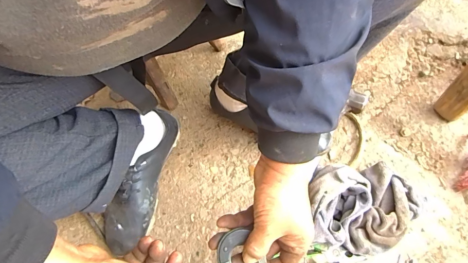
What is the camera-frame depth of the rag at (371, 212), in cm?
48.2
